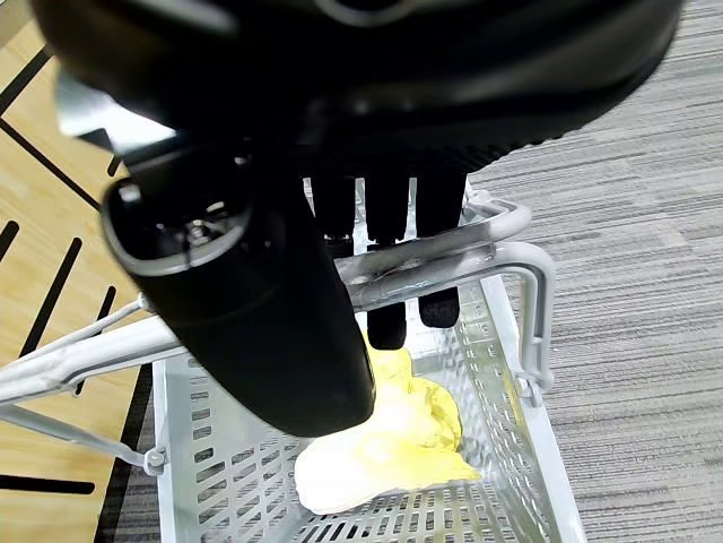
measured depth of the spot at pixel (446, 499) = 0.306 metres
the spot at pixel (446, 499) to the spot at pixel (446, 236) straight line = 0.295 metres
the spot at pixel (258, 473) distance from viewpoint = 0.323 metres
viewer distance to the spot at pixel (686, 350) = 0.564 metres
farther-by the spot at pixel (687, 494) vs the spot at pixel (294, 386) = 0.375 metres
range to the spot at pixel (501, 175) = 0.875 metres
